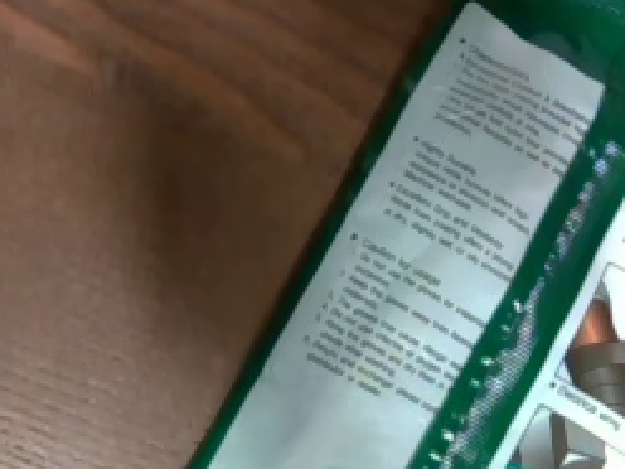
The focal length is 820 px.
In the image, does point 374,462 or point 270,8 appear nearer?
point 374,462

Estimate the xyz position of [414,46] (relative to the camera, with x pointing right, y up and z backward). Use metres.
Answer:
(0.031, 0.056, -0.254)

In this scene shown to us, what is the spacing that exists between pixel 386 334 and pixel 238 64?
0.293ft

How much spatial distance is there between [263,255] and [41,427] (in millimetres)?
79

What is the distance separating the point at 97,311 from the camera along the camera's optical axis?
0.231m

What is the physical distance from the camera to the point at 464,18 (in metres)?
0.247

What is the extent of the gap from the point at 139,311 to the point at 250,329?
0.032 meters

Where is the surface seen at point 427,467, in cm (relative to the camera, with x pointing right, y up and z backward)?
(3.2, -6.5, -22.3)

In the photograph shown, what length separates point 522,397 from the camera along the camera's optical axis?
229mm

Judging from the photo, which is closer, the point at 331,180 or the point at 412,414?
the point at 412,414

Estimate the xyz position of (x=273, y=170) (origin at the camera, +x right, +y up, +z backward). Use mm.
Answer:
(-11, 18, -243)

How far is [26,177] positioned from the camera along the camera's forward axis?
23.1 cm

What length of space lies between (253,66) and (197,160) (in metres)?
0.032

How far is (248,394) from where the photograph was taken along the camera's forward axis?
225 millimetres

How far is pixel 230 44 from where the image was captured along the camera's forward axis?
24.4 cm

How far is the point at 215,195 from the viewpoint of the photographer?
0.786ft

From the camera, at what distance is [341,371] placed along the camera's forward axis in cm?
22.5

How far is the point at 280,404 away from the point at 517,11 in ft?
0.447

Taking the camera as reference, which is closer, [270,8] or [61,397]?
[61,397]

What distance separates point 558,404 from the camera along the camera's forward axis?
0.757 ft

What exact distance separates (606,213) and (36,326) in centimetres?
16.7
